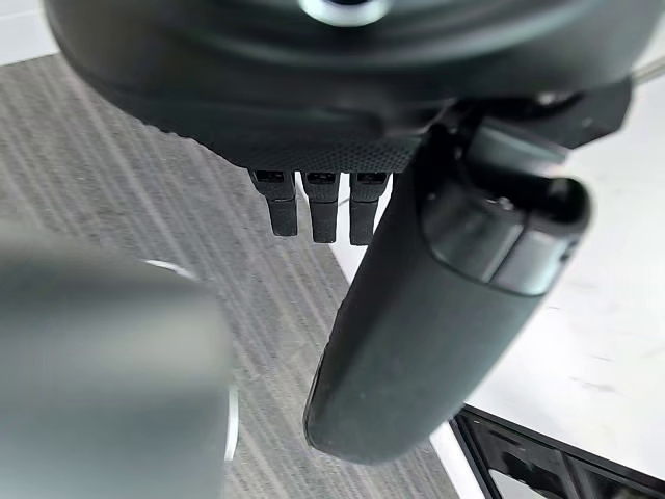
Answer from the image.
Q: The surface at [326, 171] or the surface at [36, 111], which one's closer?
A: The surface at [326, 171].
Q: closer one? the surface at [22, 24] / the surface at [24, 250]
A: The surface at [24, 250].
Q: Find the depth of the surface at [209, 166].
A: About 0.610 m.
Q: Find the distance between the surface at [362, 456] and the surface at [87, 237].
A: About 0.625 m.
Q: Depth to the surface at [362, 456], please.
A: About 0.082 m.
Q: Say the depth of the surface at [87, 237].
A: About 0.519 m.
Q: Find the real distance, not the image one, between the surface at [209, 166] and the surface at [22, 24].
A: About 0.308 m.
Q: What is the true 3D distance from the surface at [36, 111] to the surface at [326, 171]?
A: About 0.686 m.
